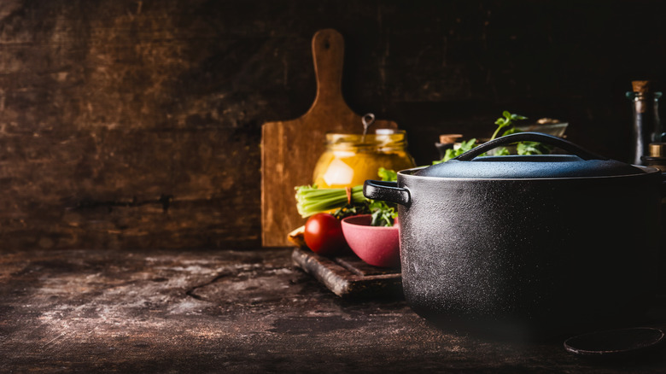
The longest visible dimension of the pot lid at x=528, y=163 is 8.0 inches.
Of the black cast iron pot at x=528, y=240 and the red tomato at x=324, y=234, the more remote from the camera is the red tomato.
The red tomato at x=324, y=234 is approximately 2.2 inches in width.
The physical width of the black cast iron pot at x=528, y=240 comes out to 8.9 inches.
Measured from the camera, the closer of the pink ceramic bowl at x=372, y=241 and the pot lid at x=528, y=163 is the pot lid.
